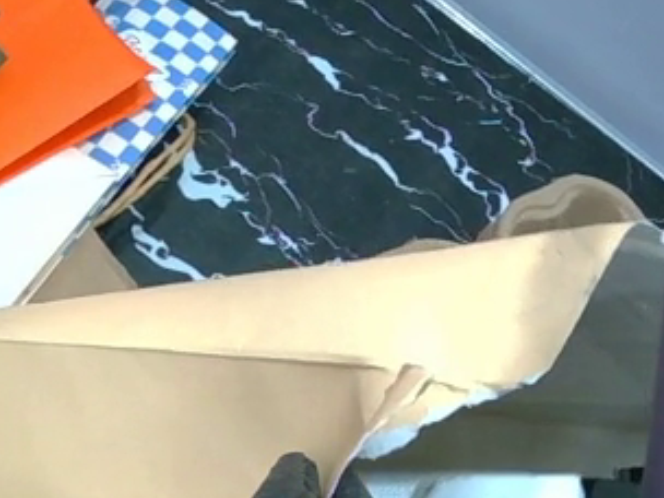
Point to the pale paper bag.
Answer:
[81, 420]

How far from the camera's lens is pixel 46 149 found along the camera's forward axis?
448 millimetres

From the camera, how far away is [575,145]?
66.6cm

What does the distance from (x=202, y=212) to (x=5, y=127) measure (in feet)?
0.407

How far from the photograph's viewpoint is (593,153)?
0.668 meters

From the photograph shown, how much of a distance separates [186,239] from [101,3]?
13.4 cm

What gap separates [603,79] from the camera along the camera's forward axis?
711 millimetres

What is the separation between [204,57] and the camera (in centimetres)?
52.9

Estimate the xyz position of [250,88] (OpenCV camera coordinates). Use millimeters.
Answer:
(-49, -95, 585)

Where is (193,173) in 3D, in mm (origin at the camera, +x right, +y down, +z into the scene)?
(-78, -41, 541)

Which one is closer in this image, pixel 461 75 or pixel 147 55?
pixel 147 55

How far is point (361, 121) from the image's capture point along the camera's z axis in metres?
0.605

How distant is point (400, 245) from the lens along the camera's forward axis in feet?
1.865

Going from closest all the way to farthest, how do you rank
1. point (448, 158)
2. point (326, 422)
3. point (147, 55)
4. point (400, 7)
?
point (326, 422)
point (147, 55)
point (448, 158)
point (400, 7)

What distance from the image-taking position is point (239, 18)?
610 millimetres

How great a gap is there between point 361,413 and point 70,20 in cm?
37.9

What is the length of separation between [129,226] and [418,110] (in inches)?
8.51

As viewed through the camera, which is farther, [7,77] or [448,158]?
[448,158]
